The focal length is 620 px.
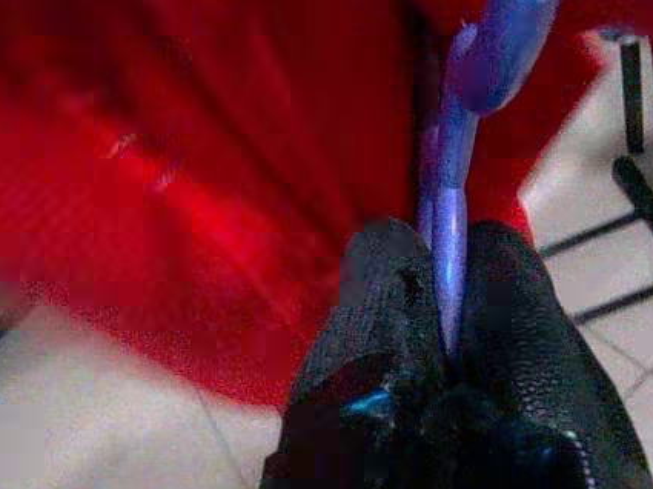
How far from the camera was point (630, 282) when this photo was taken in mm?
844

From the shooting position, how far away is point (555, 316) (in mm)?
68

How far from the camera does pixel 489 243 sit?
79 millimetres

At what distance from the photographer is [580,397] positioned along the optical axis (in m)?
0.060

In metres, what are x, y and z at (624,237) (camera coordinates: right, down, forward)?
(0.443, -0.009, 0.883)

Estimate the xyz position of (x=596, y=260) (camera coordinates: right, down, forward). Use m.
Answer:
(0.400, 0.024, 0.886)

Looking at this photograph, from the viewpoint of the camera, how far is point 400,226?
0.267 ft

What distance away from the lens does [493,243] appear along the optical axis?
3.11 inches

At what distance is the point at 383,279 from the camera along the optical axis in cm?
7.2

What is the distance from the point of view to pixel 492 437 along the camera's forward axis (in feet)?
0.194

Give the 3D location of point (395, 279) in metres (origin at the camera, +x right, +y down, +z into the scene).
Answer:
(0.008, 0.004, 0.072)

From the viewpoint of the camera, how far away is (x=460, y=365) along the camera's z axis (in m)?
0.070

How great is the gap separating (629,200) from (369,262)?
958 millimetres

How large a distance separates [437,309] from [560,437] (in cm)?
2.1
